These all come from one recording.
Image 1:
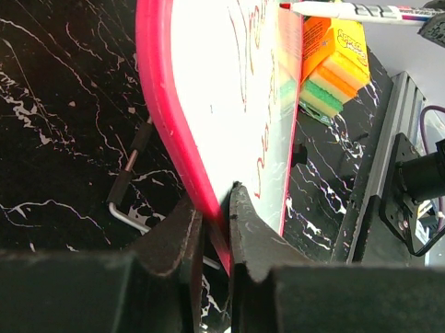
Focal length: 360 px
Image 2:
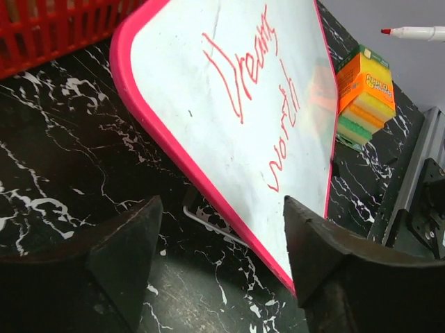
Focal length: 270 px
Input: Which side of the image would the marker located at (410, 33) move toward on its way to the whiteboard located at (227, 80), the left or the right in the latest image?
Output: left
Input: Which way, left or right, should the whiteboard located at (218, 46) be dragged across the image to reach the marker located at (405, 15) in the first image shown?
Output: right
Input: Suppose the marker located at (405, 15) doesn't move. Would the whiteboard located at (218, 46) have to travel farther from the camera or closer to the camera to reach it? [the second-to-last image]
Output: farther
